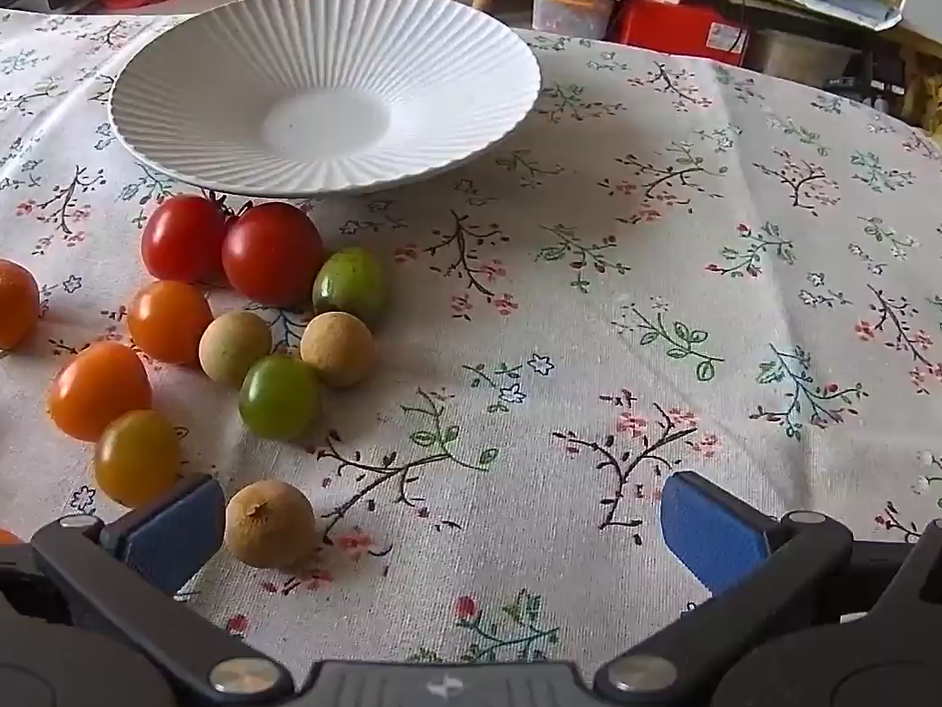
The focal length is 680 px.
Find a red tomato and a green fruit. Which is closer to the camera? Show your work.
Red tomato: at (273, 251), depth ≈ 23.7 cm
Green fruit: at (278, 391), depth ≈ 20.3 cm
Compare the depths: 20.3 < 23.7
Closer to the camera: green fruit
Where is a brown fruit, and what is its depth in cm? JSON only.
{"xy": [268, 518], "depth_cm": 17.3}
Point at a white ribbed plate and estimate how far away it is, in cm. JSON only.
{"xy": [309, 92], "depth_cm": 34.6}
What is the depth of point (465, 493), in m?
0.202
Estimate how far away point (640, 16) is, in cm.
106.4
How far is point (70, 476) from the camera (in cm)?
19.9
